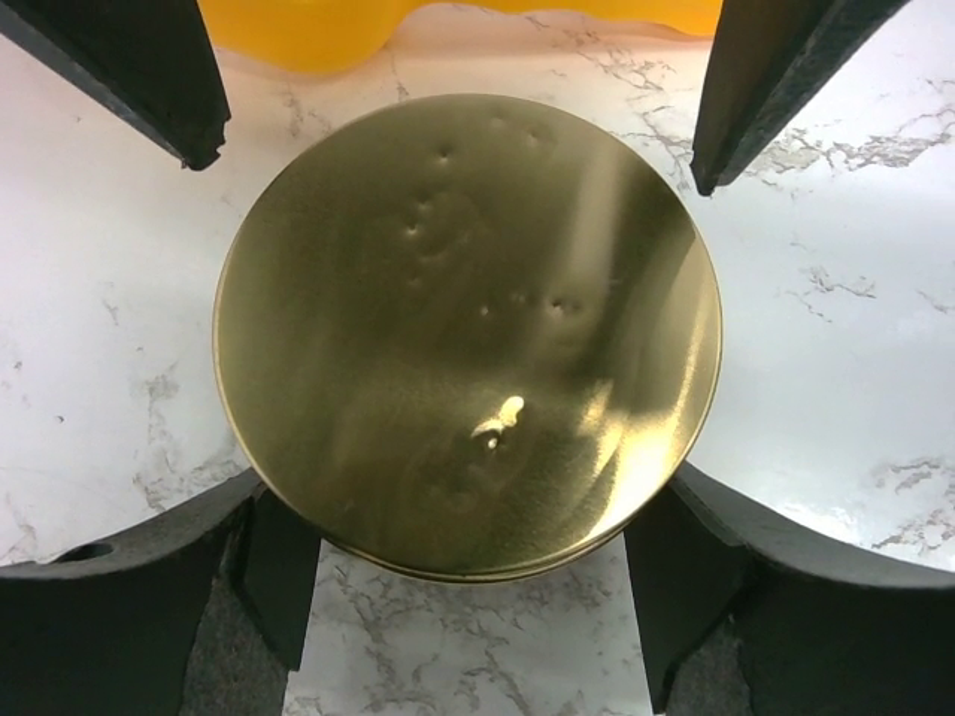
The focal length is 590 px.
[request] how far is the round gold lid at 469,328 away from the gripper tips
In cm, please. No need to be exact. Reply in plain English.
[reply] The gap between the jaw tips and the round gold lid at 469,328 is about 6cm.
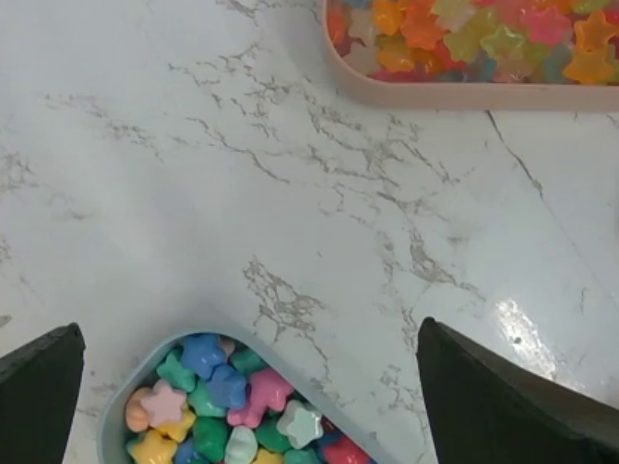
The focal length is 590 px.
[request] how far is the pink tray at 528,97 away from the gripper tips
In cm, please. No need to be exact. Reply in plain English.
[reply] The gap between the jaw tips and the pink tray at 528,97 is about 22cm.
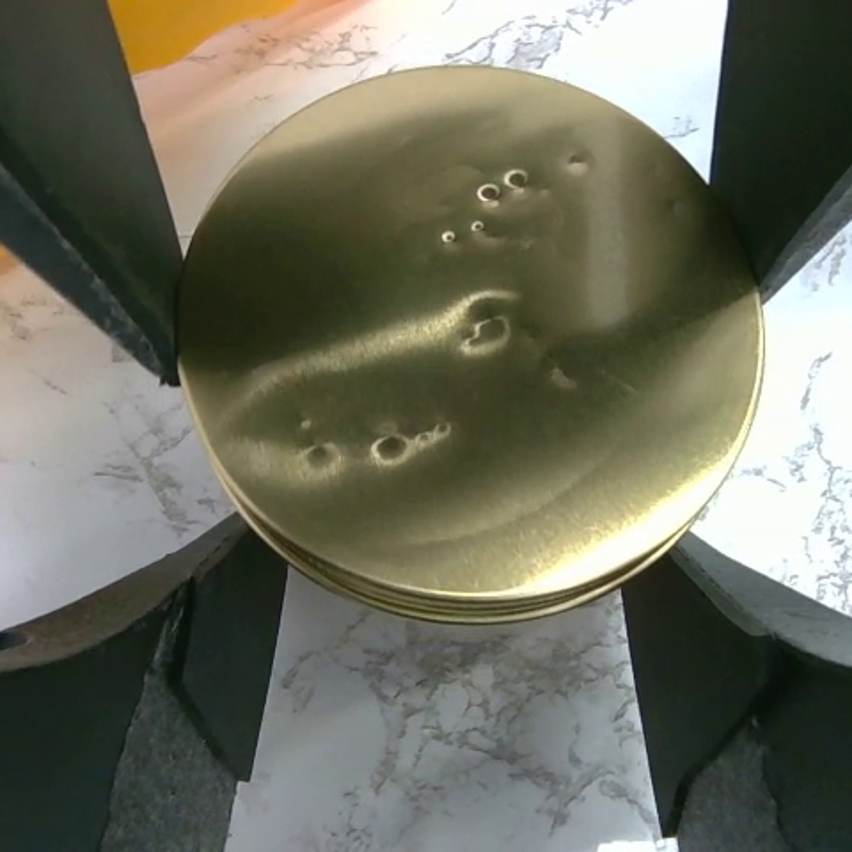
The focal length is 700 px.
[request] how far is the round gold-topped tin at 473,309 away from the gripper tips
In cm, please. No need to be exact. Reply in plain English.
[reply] The gap between the jaw tips and the round gold-topped tin at 473,309 is about 7cm.
